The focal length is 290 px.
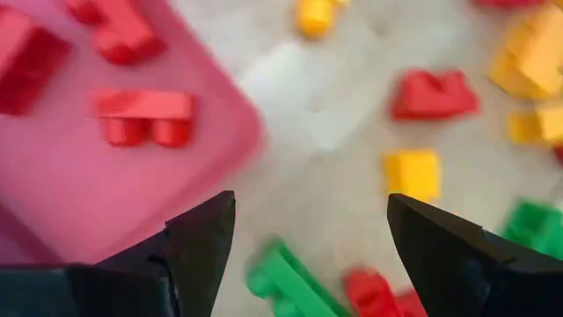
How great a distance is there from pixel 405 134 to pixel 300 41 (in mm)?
125

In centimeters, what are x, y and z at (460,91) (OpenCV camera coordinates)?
(14.7, -5.8, 23.5)

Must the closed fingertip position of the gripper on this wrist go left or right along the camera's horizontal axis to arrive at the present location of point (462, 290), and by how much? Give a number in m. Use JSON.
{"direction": "right", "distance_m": 0.033}

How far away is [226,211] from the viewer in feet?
0.307

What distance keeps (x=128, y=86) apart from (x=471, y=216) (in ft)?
1.082

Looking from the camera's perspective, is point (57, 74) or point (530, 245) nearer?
point (57, 74)

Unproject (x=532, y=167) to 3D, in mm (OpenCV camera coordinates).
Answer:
(256, 7, 290)

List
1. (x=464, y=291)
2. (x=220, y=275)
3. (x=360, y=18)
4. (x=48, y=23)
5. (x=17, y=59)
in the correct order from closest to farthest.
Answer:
(x=464, y=291)
(x=220, y=275)
(x=17, y=59)
(x=48, y=23)
(x=360, y=18)

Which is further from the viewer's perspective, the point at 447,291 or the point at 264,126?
the point at 264,126

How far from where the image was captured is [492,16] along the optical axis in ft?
0.875

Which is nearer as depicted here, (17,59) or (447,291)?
(447,291)

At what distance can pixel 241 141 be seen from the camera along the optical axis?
23.4cm

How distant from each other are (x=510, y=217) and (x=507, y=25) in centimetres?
18.8

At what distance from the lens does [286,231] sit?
24.8 centimetres

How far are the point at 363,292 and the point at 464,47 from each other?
0.784 ft

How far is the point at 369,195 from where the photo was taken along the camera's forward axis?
25.9 centimetres

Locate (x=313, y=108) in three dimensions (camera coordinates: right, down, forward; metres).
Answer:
(0.025, -0.045, 0.243)

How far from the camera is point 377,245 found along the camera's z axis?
26.5 centimetres

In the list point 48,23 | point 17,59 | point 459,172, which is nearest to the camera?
point 17,59

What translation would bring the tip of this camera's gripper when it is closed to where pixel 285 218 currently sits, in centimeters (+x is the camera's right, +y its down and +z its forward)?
(-0.9, 3.1, 13.7)

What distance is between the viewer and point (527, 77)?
0.243 m

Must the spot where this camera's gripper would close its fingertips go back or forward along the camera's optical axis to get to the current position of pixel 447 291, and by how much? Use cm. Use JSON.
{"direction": "back", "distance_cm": 3.6}

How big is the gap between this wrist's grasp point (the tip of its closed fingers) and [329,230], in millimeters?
155

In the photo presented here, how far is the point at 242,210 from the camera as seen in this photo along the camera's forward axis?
0.786 feet

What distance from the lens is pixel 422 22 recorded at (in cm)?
25.5

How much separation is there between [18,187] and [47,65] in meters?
0.091

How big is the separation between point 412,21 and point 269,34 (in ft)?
0.427
